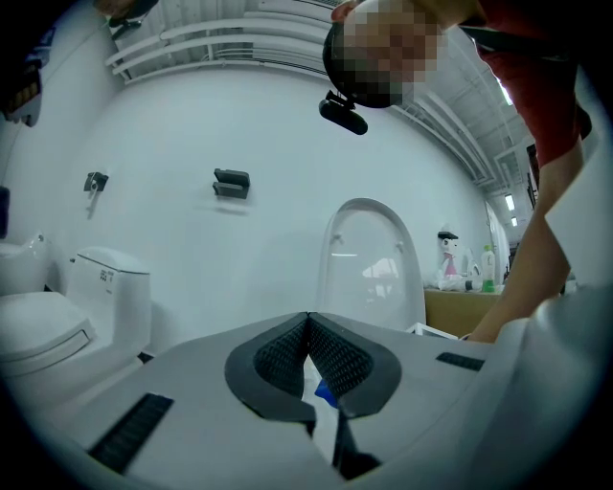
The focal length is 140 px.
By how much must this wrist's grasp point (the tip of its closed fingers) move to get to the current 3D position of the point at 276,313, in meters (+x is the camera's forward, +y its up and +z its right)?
(0.554, -0.295, -0.157)

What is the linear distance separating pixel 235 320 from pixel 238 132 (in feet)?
3.738

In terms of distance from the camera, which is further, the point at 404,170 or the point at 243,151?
the point at 404,170

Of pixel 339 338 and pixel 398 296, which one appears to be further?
pixel 398 296

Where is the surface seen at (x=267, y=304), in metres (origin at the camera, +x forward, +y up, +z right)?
(0.662, -0.303, -0.189)

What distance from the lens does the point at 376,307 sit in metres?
0.435

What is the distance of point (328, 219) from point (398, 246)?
1.350 feet

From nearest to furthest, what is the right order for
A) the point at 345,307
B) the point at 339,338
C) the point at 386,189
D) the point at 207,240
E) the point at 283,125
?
the point at 339,338 → the point at 345,307 → the point at 207,240 → the point at 283,125 → the point at 386,189

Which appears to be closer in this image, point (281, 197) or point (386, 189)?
point (281, 197)

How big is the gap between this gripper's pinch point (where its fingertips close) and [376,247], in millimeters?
474

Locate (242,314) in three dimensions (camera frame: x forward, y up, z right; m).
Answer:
(0.627, -0.347, -0.309)

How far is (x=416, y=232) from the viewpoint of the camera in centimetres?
100.5

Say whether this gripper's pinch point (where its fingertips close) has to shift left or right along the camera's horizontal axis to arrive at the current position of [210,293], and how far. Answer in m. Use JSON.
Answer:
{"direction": "left", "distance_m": 0.476}

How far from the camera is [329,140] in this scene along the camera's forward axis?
3.073 ft

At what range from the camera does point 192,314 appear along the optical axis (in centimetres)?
56.4

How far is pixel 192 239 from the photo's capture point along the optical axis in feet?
2.060

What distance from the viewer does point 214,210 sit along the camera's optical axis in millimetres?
677

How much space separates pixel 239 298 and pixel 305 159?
892 mm

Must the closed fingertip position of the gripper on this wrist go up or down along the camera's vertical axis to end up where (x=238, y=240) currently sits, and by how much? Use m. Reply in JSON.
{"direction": "up", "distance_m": 0.066}

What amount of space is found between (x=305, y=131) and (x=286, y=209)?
2.137ft

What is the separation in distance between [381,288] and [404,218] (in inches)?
31.82

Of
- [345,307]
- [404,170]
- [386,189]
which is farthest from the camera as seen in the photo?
[404,170]

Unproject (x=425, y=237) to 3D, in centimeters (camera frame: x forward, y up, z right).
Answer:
(103.1, 4.6, 102.1)

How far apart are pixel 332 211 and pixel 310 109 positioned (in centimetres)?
96.5

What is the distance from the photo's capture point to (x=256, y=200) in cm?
73.6

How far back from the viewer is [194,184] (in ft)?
2.192

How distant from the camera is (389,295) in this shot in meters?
0.455
